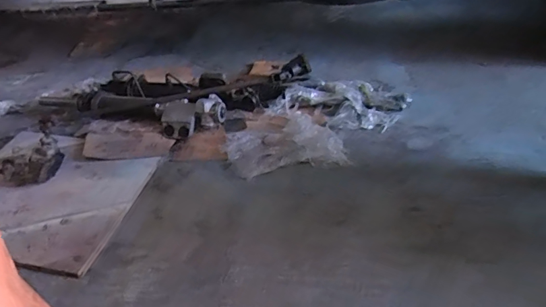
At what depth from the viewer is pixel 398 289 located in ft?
3.306

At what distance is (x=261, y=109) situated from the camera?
1.576m

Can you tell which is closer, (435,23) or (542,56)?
(542,56)

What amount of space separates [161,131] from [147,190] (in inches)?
10.88

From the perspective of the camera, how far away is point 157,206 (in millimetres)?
1276

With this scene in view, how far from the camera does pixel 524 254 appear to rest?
1.105 m

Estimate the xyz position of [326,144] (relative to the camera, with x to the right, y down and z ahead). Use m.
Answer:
(0.174, -0.029, 1.409)

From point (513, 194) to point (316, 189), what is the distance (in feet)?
1.870

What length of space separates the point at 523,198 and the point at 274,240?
0.731 metres

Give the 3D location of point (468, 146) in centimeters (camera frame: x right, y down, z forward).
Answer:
(64.4, -2.3, 143.6)

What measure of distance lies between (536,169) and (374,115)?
0.538m

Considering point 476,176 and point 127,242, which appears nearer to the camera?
point 127,242

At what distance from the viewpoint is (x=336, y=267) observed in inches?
41.72

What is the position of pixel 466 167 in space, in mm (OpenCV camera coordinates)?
(602, 45, 1356)

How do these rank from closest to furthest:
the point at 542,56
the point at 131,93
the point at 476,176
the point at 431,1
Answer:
the point at 476,176
the point at 131,93
the point at 542,56
the point at 431,1

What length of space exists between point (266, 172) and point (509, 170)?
0.771 meters

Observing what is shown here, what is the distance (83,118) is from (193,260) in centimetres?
79.8

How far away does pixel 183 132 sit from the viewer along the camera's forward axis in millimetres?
1499

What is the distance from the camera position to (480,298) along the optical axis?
39.20 inches

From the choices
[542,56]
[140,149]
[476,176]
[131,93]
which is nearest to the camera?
[476,176]

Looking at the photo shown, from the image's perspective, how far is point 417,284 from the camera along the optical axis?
40.07 inches

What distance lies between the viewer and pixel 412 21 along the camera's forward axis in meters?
2.507

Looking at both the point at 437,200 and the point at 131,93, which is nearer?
the point at 437,200
